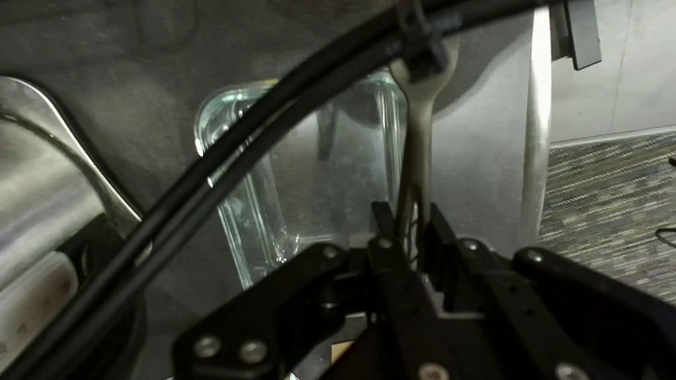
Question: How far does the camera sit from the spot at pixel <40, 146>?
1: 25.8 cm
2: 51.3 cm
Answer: 1

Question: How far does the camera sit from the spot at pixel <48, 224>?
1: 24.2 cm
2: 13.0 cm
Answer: 1

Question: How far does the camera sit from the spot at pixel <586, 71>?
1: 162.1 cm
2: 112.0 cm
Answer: 2

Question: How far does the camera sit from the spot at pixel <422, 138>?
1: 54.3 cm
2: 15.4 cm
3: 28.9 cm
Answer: 2

